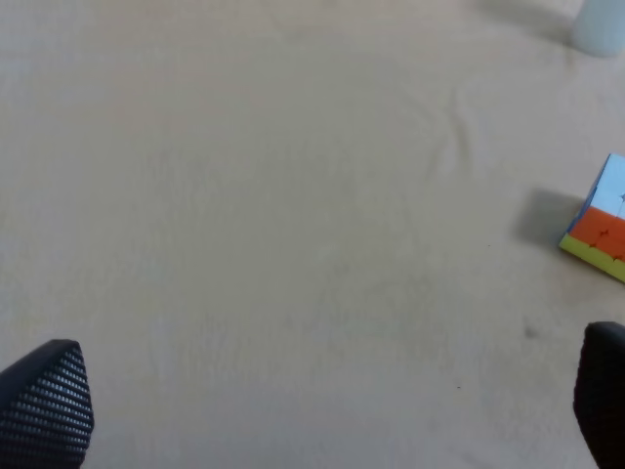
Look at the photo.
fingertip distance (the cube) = 34.3cm
